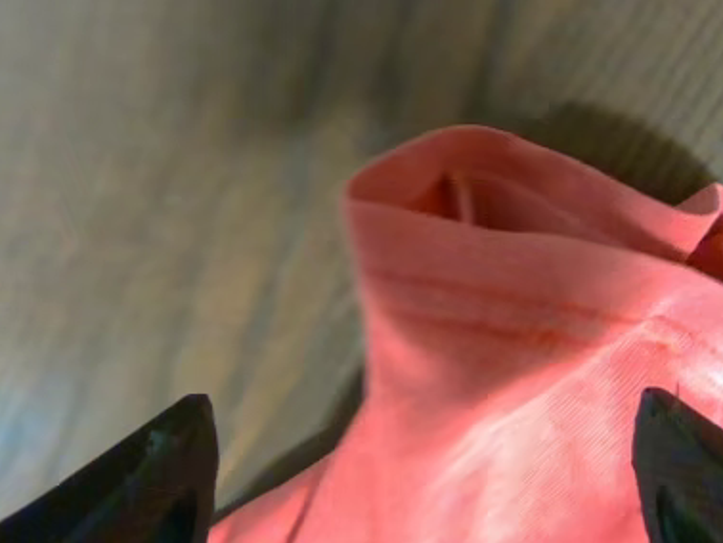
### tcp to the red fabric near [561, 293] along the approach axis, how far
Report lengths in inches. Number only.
2.1

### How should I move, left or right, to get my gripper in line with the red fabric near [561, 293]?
right

